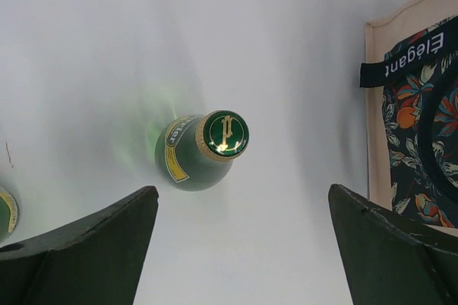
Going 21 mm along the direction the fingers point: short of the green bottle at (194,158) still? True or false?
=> true
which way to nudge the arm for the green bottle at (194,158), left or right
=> left
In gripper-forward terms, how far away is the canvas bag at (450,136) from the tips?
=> 4.9 in
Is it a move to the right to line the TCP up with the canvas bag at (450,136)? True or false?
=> true
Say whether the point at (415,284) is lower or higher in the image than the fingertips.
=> lower
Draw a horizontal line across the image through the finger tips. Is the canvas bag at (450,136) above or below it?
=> above
